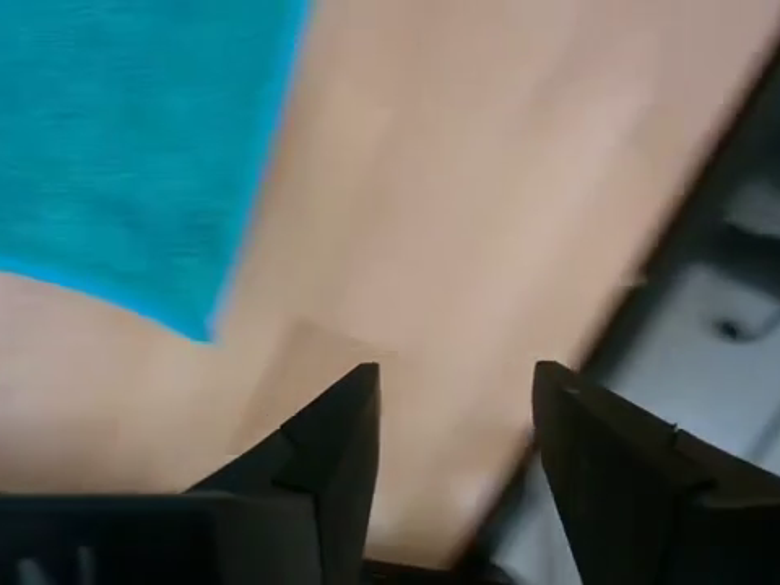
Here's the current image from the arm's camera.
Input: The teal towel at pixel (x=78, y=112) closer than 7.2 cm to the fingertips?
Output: no
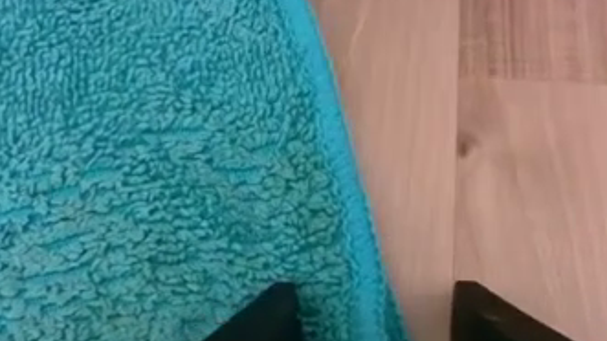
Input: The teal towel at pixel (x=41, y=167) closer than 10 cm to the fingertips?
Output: yes
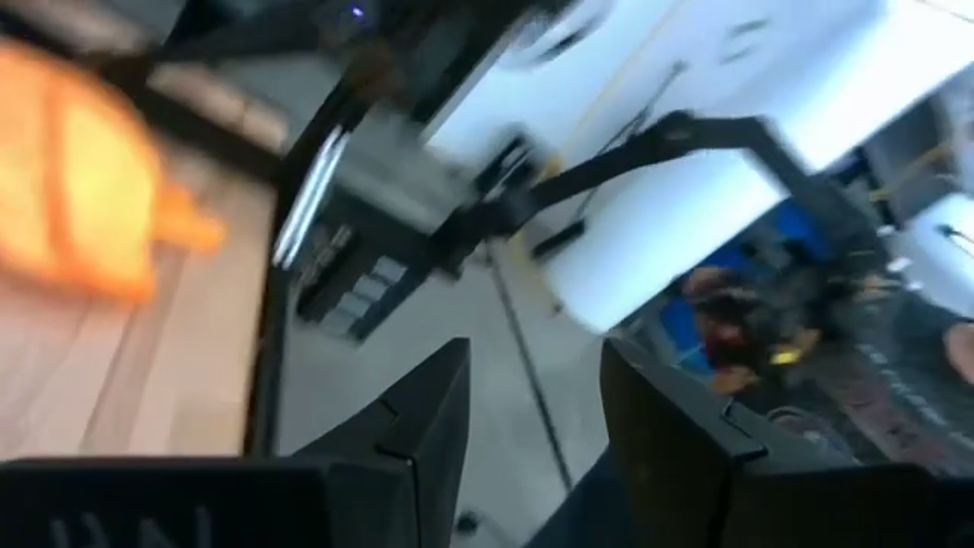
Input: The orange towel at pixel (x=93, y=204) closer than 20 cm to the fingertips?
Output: no
